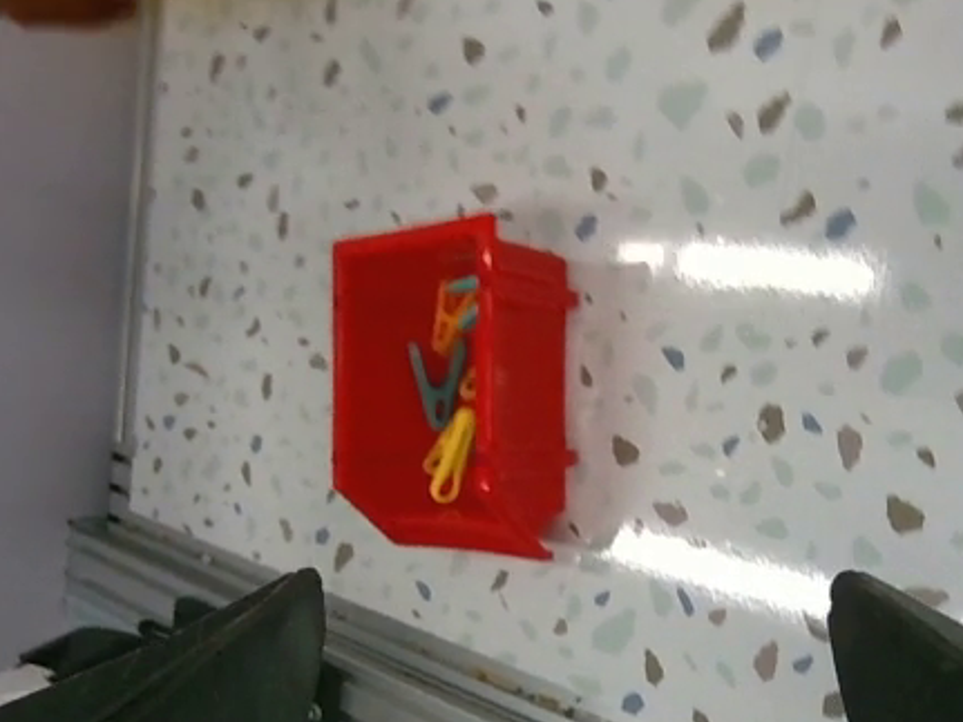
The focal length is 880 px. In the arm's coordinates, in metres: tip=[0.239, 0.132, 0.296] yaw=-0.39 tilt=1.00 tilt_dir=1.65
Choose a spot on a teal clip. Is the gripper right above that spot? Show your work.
Teal clip: at (439, 399)
Where the gripper would land: (961, 504)
Offset right in the image: about -0.297 m
Offset up in the image: about 0.057 m
Image right, in the arm's axes = (cos(yaw), sin(yaw)) = (cos(-0.39), sin(-0.39)) = (0.925, -0.380)
Image up, in the arm's axes = (-sin(yaw), cos(yaw)) = (0.380, 0.925)
Move = offset right * image right + offset up * image up = -0.297 * (0.925, -0.380) + 0.057 * (0.380, 0.925) = (-0.253, 0.166) m
New position = tip + move = (0.239, 0.132) + (-0.253, 0.166) = (-0.014, 0.298) m
Distance to move = sqrt((-0.253)^2 + 0.166^2) = 0.303 m
Lined up (within 0.02 m)? 0.303 >= 0.02, so no
